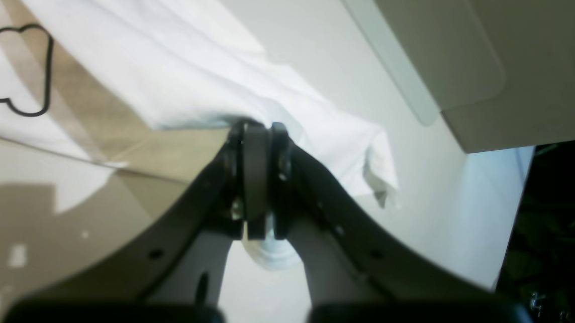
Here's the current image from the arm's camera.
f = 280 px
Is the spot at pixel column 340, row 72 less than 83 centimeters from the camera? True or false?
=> true
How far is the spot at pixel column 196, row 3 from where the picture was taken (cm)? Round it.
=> It's roughly 27 centimeters from the lens.
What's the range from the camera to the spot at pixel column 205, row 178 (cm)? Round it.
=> Looks like 9 centimeters.
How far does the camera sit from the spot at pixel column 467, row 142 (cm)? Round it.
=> It's 48 centimeters away.
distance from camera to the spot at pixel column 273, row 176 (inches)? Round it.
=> I'd estimate 4 inches.
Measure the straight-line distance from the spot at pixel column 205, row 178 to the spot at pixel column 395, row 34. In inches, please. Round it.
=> roughly 17 inches
